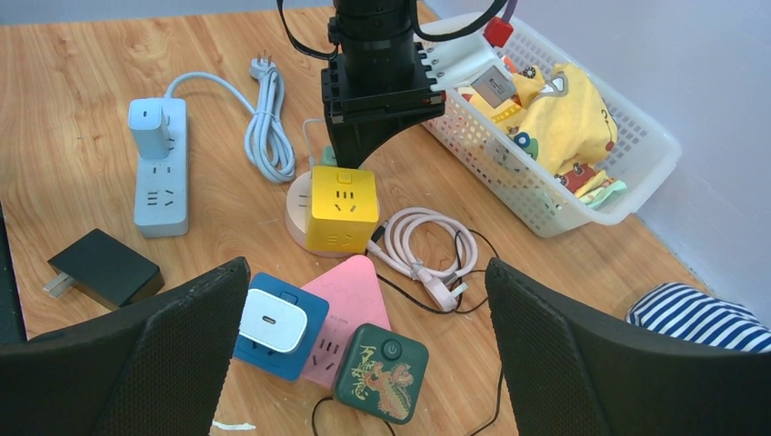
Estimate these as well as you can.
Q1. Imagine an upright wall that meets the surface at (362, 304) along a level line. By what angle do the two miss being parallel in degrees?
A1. approx. 79 degrees

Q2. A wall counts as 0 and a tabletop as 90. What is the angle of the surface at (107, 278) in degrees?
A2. approx. 89 degrees

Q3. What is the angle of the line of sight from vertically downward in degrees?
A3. approx. 38 degrees

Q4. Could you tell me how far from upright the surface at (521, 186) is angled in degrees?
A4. approx. 17 degrees

